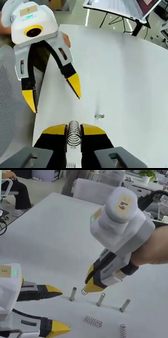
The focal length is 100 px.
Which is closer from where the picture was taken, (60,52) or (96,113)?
(60,52)

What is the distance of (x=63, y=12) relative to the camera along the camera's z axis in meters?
1.674

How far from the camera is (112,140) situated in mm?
268

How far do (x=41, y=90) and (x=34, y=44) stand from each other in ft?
0.591

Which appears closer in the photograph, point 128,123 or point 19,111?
point 19,111

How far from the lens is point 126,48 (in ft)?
1.345

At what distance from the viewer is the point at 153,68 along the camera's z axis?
1.299 ft

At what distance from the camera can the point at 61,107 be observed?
288 mm

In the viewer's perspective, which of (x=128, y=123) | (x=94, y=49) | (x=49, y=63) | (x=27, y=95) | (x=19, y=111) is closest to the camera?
(x=27, y=95)

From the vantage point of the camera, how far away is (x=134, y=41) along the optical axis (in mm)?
440

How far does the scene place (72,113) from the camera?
0.940ft

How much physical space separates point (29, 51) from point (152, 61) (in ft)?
1.729

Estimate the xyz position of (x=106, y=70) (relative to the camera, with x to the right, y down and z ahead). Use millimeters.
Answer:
(84, -47, 353)

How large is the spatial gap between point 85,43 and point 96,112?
0.272 m

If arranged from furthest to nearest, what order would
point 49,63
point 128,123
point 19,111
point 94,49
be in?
1. point 94,49
2. point 49,63
3. point 128,123
4. point 19,111

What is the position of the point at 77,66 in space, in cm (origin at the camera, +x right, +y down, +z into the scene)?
(-2.2, -6.1, 34.5)

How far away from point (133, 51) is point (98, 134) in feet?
1.446

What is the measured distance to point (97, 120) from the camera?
28.6 cm

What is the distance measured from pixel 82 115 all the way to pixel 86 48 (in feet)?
0.833

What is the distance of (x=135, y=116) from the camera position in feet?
0.998

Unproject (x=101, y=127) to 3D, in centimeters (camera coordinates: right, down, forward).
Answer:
(5.7, 13.2, 28.1)

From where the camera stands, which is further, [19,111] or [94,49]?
[94,49]

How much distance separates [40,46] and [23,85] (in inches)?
3.17
